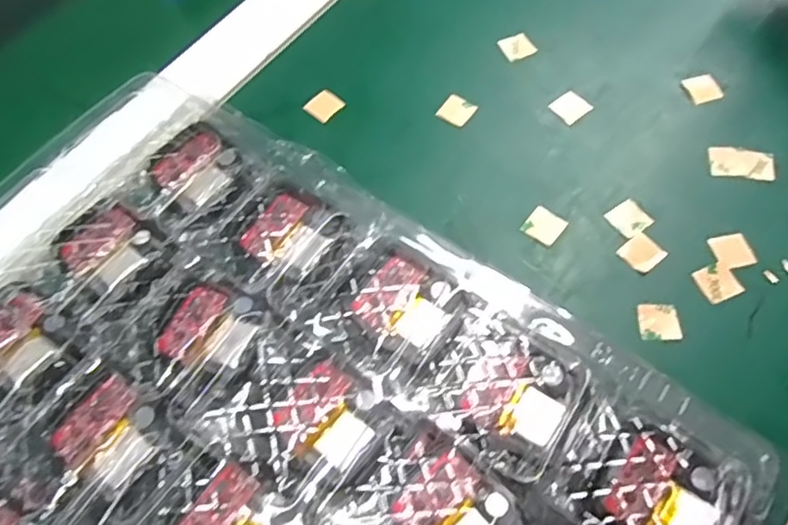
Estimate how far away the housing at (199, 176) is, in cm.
25.7
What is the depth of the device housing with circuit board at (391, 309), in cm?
22.3
